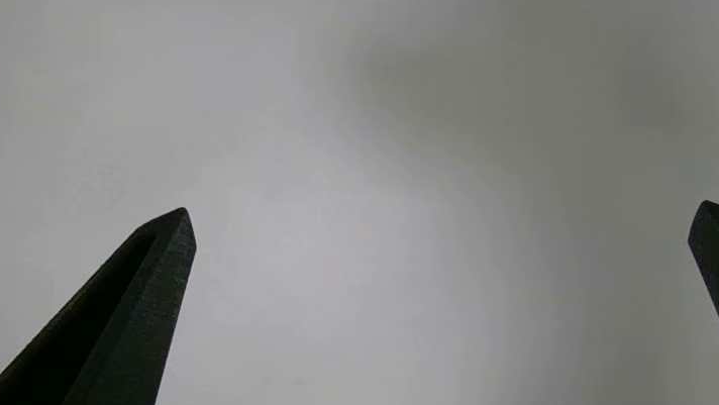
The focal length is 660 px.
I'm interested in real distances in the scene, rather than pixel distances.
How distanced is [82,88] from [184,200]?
0.060 meters

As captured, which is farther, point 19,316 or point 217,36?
point 19,316

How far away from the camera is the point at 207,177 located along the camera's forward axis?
0.281 m

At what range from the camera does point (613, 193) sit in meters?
0.273

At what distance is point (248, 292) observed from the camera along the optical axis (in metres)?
0.287

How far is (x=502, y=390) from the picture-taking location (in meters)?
0.288

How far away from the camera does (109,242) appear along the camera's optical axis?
11.30 inches

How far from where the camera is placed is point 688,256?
275 millimetres

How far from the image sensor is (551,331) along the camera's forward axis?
283mm

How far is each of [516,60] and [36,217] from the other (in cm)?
21.2

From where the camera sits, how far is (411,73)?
10.69 inches

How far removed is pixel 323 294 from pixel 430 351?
0.054 m

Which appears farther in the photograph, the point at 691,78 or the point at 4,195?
the point at 4,195

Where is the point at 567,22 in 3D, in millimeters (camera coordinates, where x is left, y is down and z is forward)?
(-83, -72, 266)

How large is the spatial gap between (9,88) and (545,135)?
221mm

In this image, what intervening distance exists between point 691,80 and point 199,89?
20.1cm

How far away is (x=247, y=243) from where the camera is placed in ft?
0.932

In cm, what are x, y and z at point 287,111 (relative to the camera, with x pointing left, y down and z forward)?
(2.9, -3.7, 27.6)

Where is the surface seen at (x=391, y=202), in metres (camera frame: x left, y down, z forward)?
(-0.014, 0.000, 0.279)

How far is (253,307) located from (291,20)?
12.1cm
